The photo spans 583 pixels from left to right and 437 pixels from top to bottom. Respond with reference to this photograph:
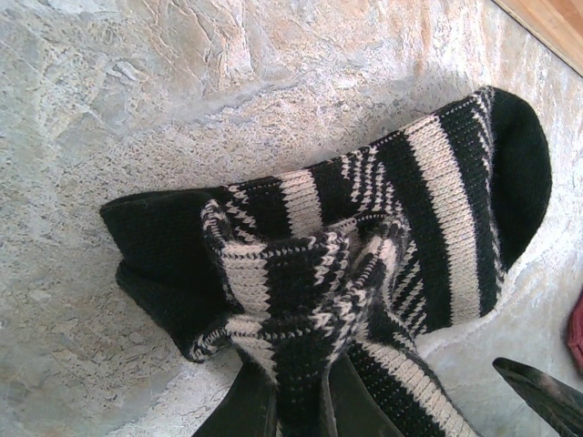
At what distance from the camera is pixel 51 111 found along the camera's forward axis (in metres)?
0.083

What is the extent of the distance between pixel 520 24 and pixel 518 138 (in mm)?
72

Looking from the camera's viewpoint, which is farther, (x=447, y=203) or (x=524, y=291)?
(x=524, y=291)

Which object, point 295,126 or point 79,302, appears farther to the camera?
point 295,126

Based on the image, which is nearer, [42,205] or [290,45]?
[42,205]

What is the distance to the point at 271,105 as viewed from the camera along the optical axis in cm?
10.9

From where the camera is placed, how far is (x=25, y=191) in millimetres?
83

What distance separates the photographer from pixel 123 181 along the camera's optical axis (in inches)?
3.64

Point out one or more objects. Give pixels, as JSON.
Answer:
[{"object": "sock", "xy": [383, 255]}]

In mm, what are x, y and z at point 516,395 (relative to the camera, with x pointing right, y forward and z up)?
(130, 202, -100)

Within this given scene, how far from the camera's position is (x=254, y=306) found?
0.236 feet

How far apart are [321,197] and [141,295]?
0.182 feet

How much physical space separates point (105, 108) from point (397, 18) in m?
0.104

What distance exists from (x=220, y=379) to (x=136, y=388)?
0.025 metres

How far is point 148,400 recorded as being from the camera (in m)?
0.102

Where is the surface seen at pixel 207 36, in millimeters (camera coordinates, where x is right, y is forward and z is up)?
(-23, 98, 51)

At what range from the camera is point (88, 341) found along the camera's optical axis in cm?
9.3

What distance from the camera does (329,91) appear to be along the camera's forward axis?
0.389ft
